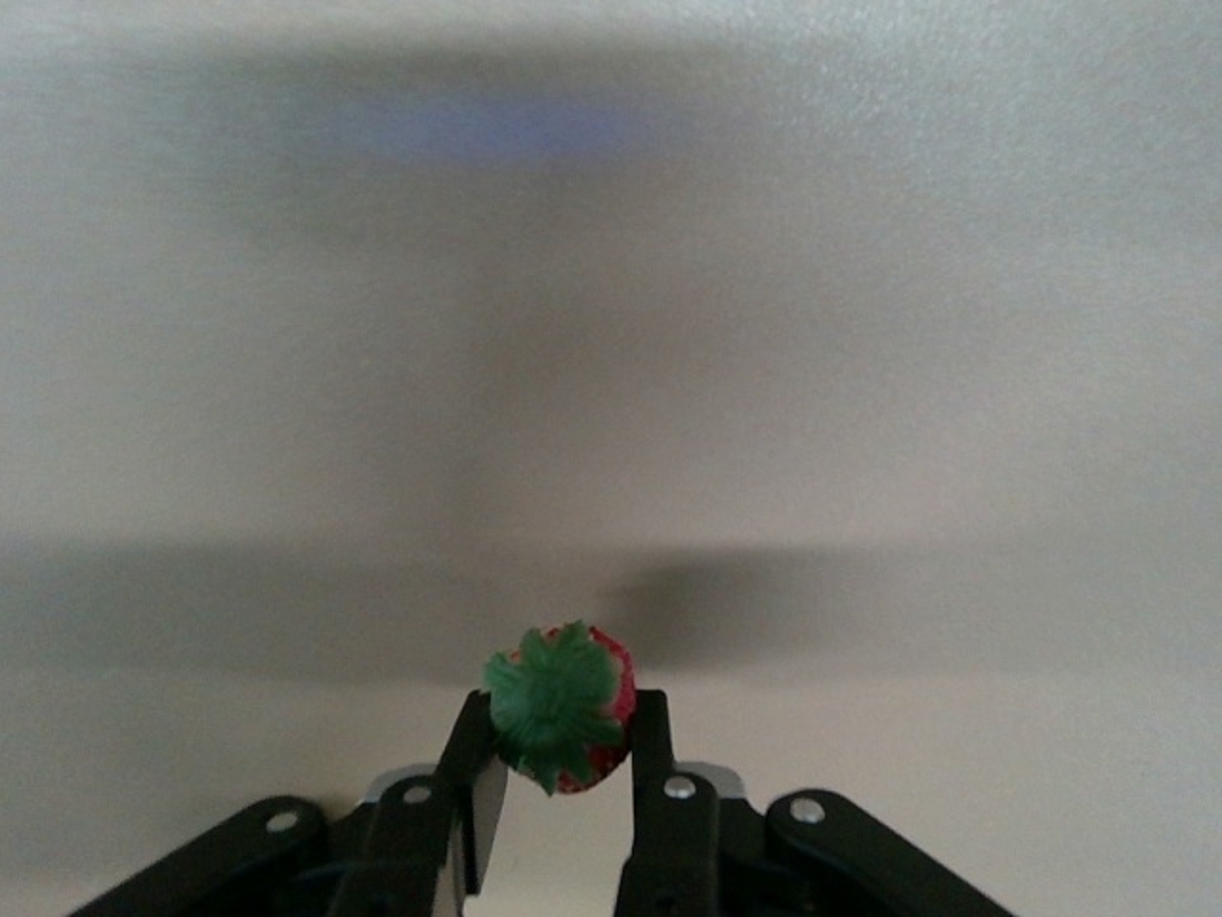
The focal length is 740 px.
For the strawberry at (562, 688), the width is 2.8cm.
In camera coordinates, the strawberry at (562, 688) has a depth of 13.8cm.
